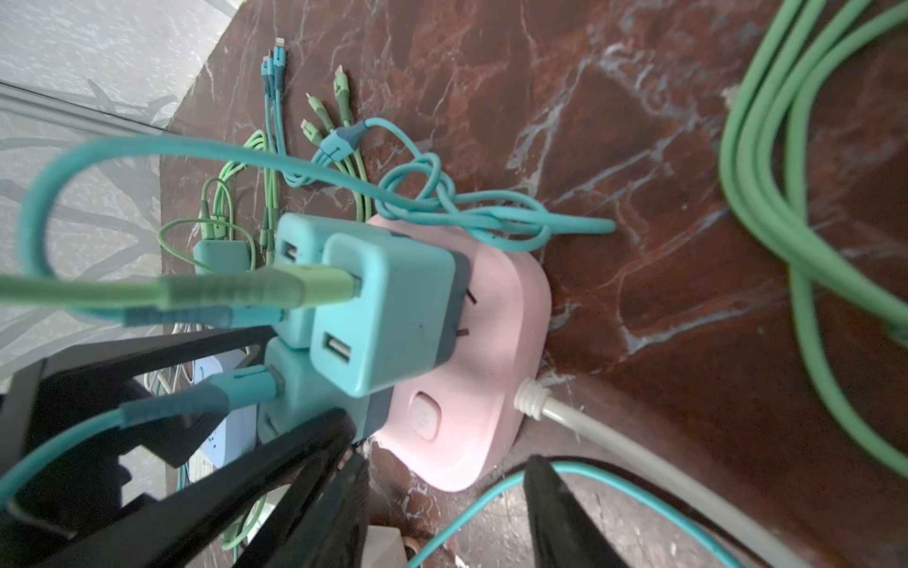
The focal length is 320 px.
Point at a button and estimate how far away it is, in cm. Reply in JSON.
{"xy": [424, 415], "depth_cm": 13.0}
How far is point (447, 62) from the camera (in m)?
0.161
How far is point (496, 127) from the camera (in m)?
0.144
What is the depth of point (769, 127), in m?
0.086
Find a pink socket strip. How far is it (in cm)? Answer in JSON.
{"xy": [491, 304], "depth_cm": 11.1}
